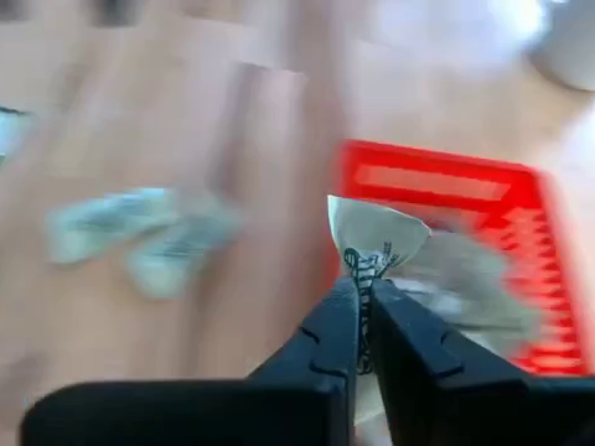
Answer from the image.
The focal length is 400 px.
d(the spot at pixel x=536, y=294, the red basket @ x=521, y=236): 1.3 inches.
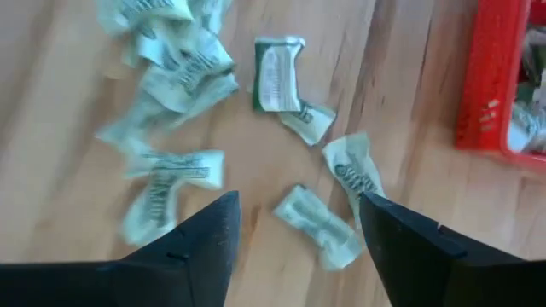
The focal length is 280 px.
d(the spot at pixel x=223, y=217, the bin @ x=494, y=77): 7.0 inches.
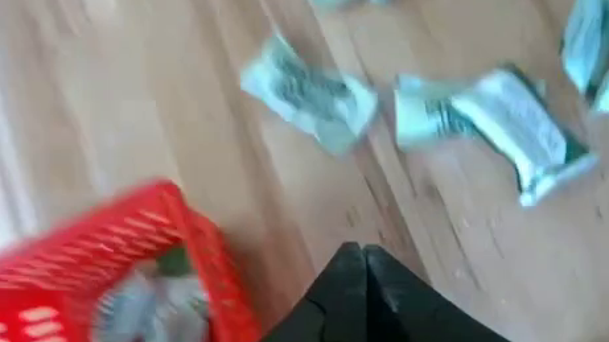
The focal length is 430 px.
d(the basket @ x=61, y=283, the spot at pixel x=53, y=189): 2.1 inches.
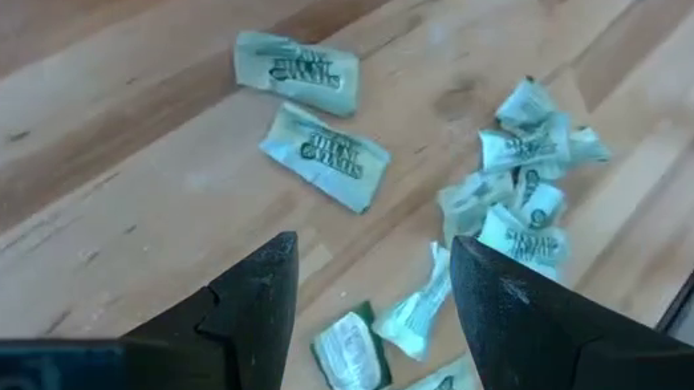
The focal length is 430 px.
d(the loose wrappers @ x=324, y=153, the spot at pixel x=550, y=281): 5.2 inches.
